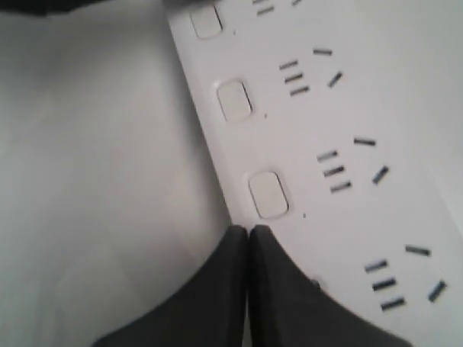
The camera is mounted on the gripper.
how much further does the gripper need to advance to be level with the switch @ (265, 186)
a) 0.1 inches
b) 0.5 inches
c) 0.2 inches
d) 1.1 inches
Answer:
d
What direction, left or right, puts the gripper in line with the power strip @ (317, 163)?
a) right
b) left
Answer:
a
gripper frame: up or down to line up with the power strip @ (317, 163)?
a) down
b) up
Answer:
b
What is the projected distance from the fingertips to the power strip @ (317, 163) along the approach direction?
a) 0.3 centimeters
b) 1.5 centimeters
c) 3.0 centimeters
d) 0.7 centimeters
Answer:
c
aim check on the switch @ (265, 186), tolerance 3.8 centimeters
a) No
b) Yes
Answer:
b
